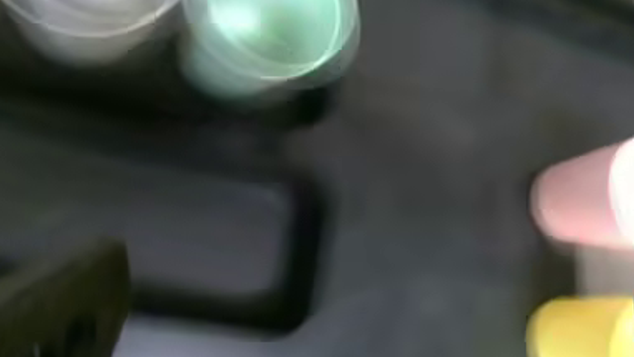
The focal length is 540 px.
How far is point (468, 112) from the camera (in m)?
0.402
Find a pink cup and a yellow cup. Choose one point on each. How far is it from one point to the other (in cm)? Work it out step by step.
Pink cup: pixel (611, 201), depth ≈ 34.1 cm
Yellow cup: pixel (583, 336), depth ≈ 34.0 cm
Gap across the image ≈ 8.7 cm
Depth gap = 34.1 - 34.0 = 0.1 cm
Total distance = sqrt(gap across the image^2 + depth gap^2) = sqrt(8.7^2 + 0.1^2) = 8.7 cm
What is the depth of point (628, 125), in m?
0.498
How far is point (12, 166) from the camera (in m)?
0.259
